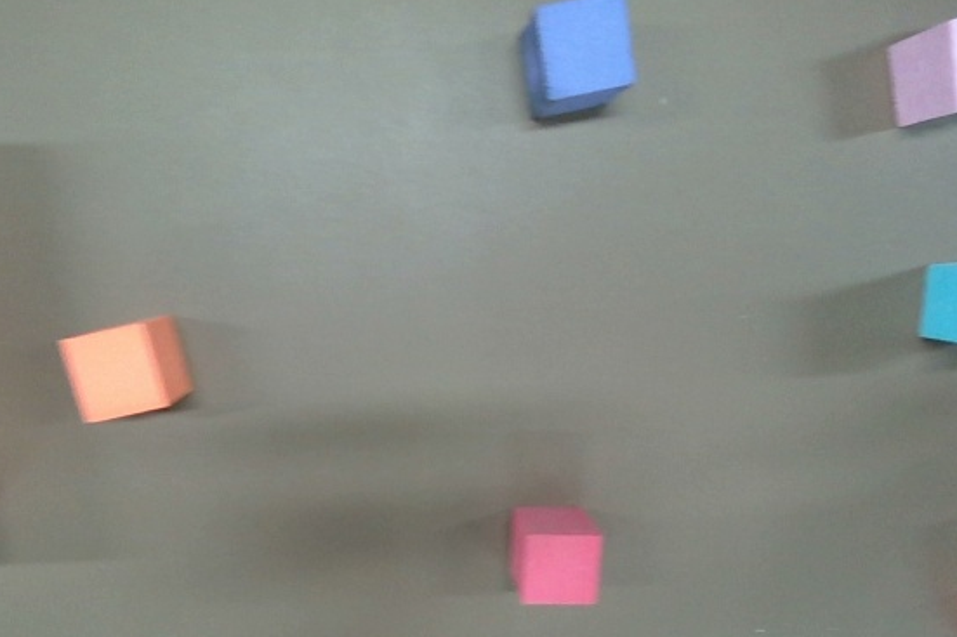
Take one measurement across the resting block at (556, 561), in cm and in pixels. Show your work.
True size ≈ 7.8 cm
Edge pixels: (556, 507), (556, 603)
Size in the image = 603 - 507 = 96 px
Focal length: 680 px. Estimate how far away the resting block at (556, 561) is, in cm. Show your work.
Distance = focal length · true size / size in the image = 680 · 7.8 / 96 = 55.2 cm
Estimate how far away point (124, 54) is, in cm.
48.5
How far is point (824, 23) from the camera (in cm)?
49.3
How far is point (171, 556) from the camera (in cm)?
57.4
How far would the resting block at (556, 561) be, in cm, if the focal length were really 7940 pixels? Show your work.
Distance = focal length · true size / size in the image = 7940 · 7.8 / 96 = 645.1 cm
